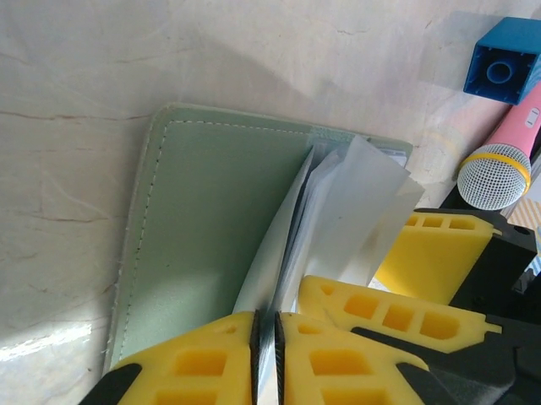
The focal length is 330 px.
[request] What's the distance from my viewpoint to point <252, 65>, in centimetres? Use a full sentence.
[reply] Point <252, 65> appears at a camera distance of 8.8 cm.
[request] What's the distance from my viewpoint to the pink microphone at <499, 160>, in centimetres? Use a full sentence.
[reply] The pink microphone at <499, 160> appears at a camera distance of 26.3 cm.
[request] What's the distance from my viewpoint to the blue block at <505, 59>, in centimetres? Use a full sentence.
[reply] The blue block at <505, 59> appears at a camera distance of 18.5 cm.
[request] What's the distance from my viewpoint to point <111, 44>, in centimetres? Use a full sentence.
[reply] Point <111, 44> appears at a camera distance of 6.3 cm.
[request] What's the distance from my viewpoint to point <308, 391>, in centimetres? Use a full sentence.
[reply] Point <308, 391> appears at a camera distance of 5.3 cm.
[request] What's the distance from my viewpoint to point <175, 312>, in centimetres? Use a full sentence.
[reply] Point <175, 312> appears at a camera distance of 10.8 cm.
